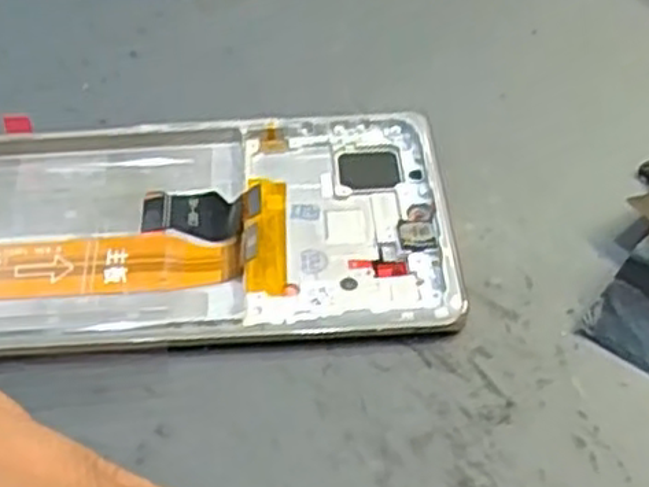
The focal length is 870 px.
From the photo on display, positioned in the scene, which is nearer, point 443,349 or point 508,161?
point 443,349

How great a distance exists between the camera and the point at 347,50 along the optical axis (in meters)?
0.261

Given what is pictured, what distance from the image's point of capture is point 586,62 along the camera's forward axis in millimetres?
258

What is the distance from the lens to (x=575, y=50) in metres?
0.262

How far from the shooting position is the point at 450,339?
0.187 metres

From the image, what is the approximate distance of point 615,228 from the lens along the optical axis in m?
0.210

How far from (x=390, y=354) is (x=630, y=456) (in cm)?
5.2

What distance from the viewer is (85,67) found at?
0.845 ft

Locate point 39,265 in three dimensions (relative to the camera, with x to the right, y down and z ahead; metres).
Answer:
(-0.067, 0.005, 0.201)

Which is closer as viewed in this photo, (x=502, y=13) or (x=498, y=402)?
(x=498, y=402)

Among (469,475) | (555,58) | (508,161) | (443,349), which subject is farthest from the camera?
(555,58)

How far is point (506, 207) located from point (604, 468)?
2.87 inches

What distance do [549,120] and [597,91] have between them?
1.8 cm

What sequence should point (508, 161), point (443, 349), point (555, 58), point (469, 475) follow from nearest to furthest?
point (469, 475) < point (443, 349) < point (508, 161) < point (555, 58)

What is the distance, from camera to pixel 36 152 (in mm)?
226

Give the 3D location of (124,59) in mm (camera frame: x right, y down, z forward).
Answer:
(-59, -53, 259)

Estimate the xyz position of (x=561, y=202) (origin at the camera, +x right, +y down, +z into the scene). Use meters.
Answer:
(0.058, -0.009, 0.218)

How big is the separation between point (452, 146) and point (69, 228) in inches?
3.86

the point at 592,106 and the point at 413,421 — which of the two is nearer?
the point at 413,421

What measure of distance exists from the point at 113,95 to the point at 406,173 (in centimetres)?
9.0

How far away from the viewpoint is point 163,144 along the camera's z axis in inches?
9.02

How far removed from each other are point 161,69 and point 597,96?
123 mm

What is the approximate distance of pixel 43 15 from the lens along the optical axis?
0.279 m
